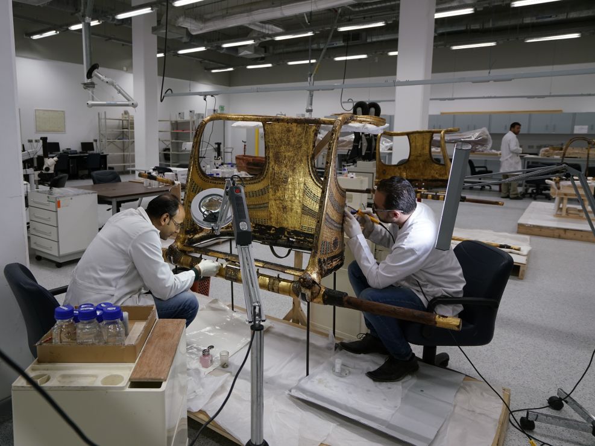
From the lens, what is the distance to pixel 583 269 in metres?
4.68

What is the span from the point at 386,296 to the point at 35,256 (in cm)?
412

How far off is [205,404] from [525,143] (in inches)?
455

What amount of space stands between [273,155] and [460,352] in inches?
71.3

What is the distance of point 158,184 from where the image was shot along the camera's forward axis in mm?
5689

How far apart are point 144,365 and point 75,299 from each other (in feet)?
2.66

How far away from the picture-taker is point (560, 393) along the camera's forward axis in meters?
2.22

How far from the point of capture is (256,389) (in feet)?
4.12

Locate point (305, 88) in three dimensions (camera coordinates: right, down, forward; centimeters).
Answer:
(10, -150, 476)

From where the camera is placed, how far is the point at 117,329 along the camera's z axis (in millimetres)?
1519

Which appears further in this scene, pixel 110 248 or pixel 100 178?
pixel 100 178

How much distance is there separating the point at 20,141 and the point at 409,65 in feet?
20.2

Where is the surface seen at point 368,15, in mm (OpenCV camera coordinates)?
(1558, -4539, 9299)

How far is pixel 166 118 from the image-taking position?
14.6m

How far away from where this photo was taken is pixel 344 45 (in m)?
12.2

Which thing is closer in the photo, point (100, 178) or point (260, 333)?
point (260, 333)

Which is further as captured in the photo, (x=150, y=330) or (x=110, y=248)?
(x=110, y=248)

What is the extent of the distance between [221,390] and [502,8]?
10499mm

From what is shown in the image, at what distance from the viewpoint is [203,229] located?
240 cm

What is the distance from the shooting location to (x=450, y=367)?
263cm

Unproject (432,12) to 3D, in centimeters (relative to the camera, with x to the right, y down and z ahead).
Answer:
(215, -336, 676)

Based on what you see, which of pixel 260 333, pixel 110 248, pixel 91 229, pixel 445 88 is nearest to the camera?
pixel 260 333

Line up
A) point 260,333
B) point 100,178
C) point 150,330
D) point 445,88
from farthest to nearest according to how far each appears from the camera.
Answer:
point 445,88 > point 100,178 > point 150,330 > point 260,333
